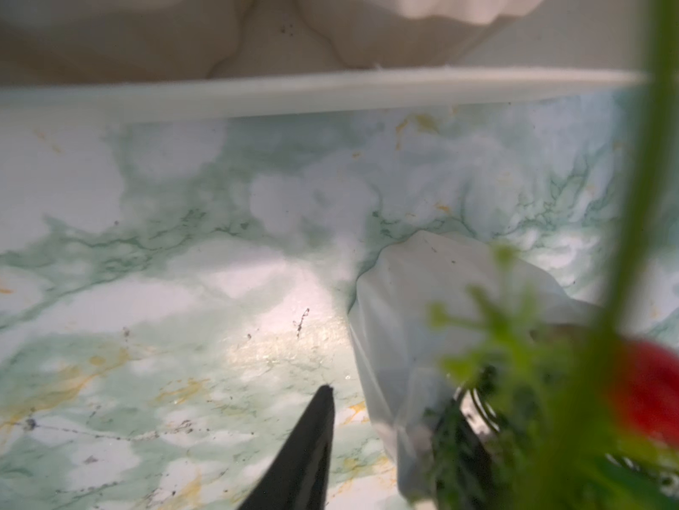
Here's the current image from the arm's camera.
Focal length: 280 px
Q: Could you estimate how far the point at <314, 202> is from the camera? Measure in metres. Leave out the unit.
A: 0.135
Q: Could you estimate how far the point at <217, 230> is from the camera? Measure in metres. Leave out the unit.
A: 0.132
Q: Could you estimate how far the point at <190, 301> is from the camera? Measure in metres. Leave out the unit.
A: 0.139
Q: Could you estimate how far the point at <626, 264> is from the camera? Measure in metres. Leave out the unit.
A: 0.174
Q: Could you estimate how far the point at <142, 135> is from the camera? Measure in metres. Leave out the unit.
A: 0.119
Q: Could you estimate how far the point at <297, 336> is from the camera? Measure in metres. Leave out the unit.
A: 0.152
